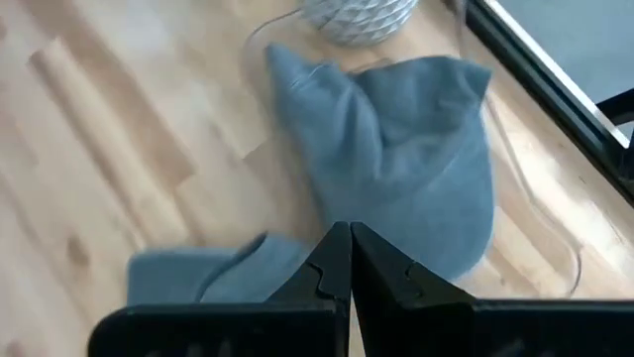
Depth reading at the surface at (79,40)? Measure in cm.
36.8 centimeters

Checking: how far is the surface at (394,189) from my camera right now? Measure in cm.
23.1 centimeters

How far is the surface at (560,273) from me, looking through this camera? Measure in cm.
30.6 centimeters

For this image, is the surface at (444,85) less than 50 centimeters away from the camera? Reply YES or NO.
YES

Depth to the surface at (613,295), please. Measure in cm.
30.1 centimeters

